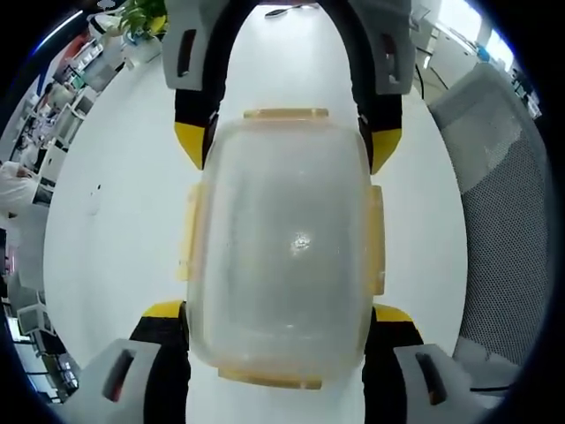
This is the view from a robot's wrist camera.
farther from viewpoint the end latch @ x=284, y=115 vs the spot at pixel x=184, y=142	end latch @ x=284, y=115
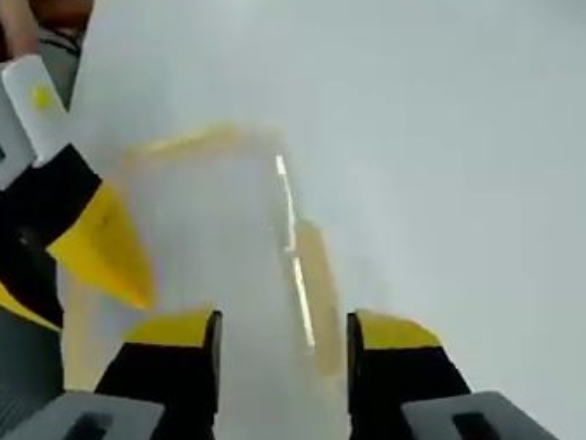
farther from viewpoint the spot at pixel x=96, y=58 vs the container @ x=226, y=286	spot at pixel x=96, y=58
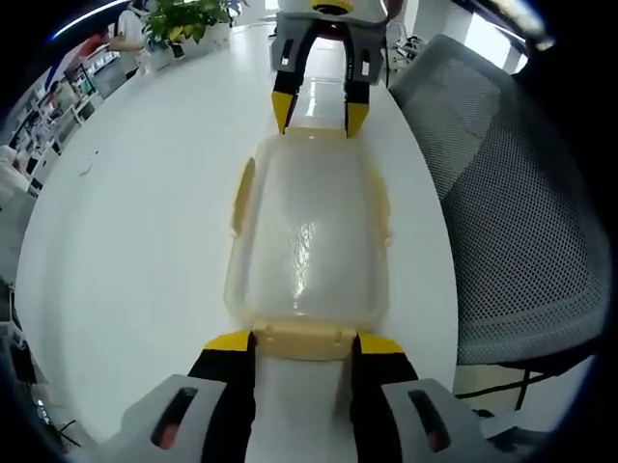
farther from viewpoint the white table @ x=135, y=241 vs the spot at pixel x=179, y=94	spot at pixel x=179, y=94
